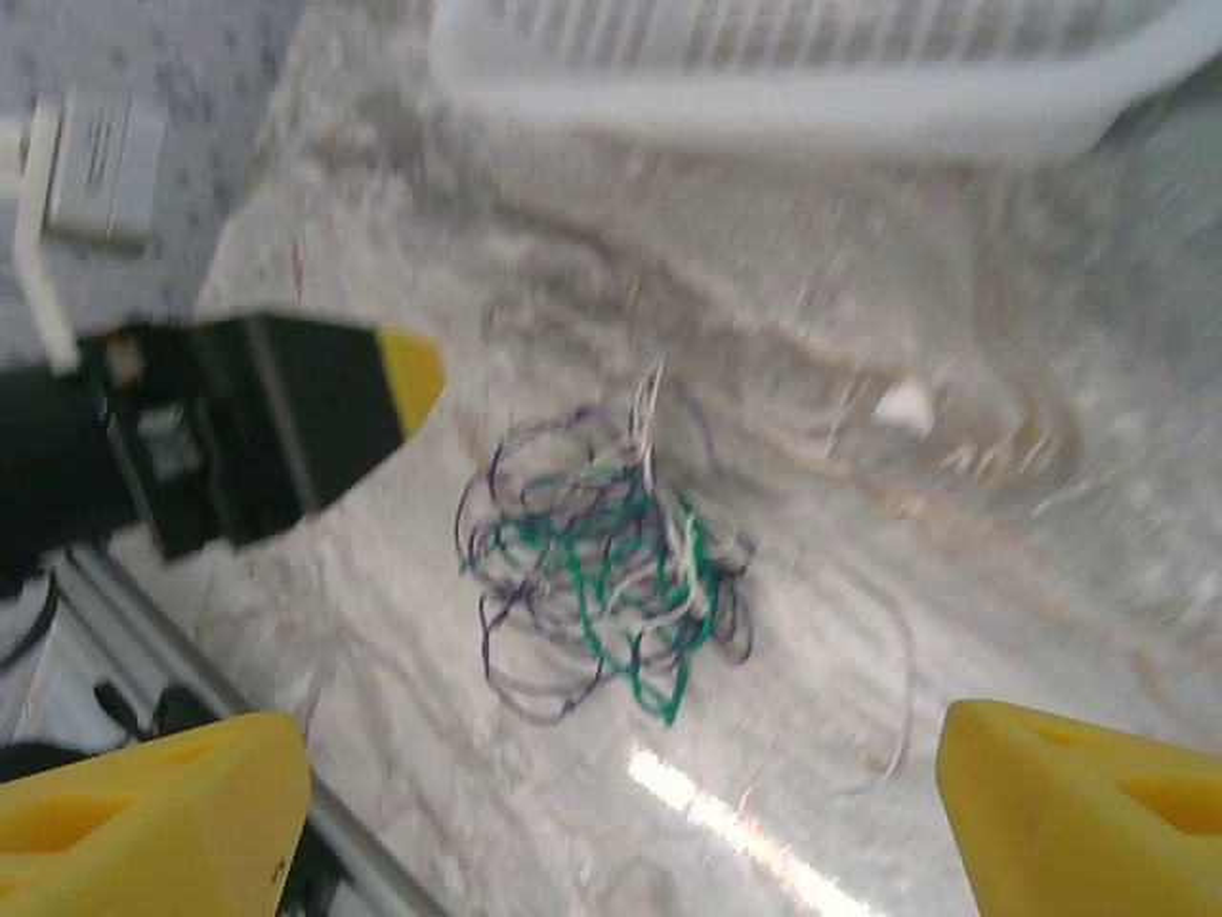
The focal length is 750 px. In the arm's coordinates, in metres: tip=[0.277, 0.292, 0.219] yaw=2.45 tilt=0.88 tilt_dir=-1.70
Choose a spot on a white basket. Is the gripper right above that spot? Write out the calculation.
White basket: pixel (1020, 81)
Going straight down, the gripper lands at: (933, 685)
Error right in the picture ≈ 0.057 m
Error up in the picture ≈ 0.135 m
Picture right, in the arm's axes = (cos(yaw), sin(yaw)) = (cos(2.45), sin(2.45)) = (-0.770, 0.638)
Picture up, in the arm's axes = (-sin(yaw), cos(yaw)) = (-0.638, -0.770)
Move = error right · picture right + error up · picture up = 0.057 · (-0.770, 0.638) + 0.135 · (-0.638, -0.770) = (-0.130, -0.068) m
New position = tip + move = (0.277, 0.292) + (-0.130, -0.068) = (0.147, 0.224) m
Distance to move = √((-0.130)² + (-0.068)²) = 0.147 m
Lined up (within 0.02 m)? 0.147 ≥ 0.02, so no
